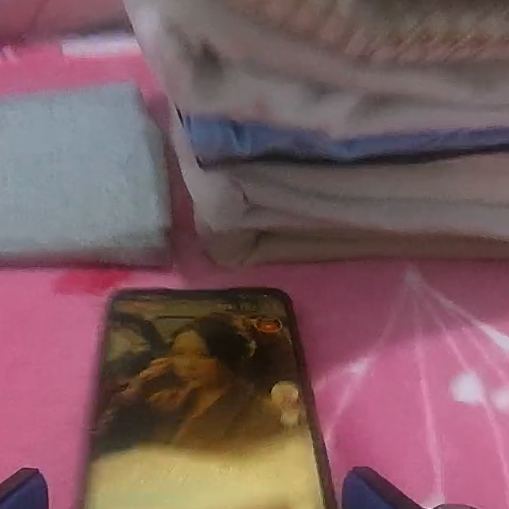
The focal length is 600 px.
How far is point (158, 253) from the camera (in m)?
0.26
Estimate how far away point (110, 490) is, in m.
0.16
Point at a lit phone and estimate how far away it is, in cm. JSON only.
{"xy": [203, 452], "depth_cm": 17.4}
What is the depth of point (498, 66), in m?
0.19
